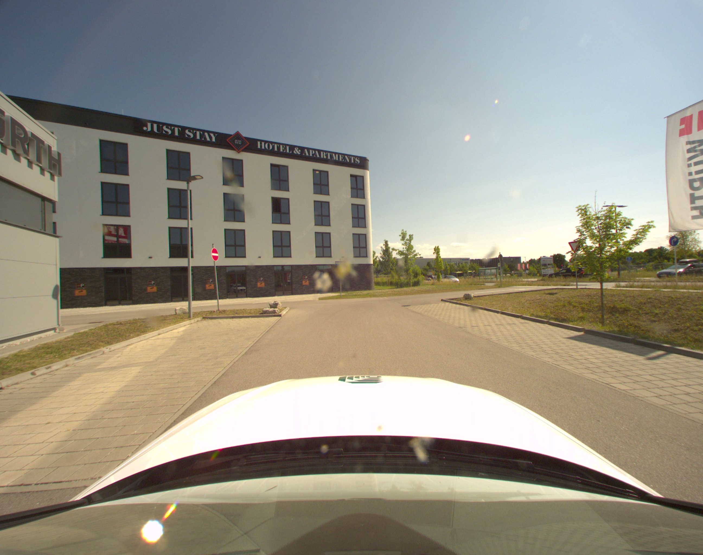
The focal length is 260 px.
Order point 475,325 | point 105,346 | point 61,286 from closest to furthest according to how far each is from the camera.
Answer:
1. point 105,346
2. point 475,325
3. point 61,286

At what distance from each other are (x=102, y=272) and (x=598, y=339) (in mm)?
28011

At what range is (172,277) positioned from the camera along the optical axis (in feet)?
71.3

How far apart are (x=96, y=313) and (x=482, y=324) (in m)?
20.1

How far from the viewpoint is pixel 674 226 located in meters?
8.45

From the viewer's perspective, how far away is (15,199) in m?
17.8

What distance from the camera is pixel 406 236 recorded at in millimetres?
31749

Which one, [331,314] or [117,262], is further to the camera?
[117,262]

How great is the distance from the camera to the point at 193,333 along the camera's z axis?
7.86 m

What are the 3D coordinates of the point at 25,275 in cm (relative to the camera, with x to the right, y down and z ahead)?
(-949, -1, 755)

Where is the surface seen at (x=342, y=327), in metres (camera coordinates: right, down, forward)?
(-0.42, 1.59, 8.18)

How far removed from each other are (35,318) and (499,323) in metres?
14.1

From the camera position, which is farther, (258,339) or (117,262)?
(117,262)

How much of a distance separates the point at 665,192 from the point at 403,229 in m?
23.9

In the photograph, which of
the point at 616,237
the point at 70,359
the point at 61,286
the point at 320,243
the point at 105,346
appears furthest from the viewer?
the point at 320,243

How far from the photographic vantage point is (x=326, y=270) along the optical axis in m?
26.9

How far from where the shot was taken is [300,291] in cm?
2557

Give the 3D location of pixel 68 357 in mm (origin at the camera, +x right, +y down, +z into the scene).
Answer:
(-5848, 1628, 5335)

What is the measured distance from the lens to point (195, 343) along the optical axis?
649 cm

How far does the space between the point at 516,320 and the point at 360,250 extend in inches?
824

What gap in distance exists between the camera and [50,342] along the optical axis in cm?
687

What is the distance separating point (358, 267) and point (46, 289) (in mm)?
22314

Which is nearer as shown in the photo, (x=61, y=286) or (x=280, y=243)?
(x=61, y=286)
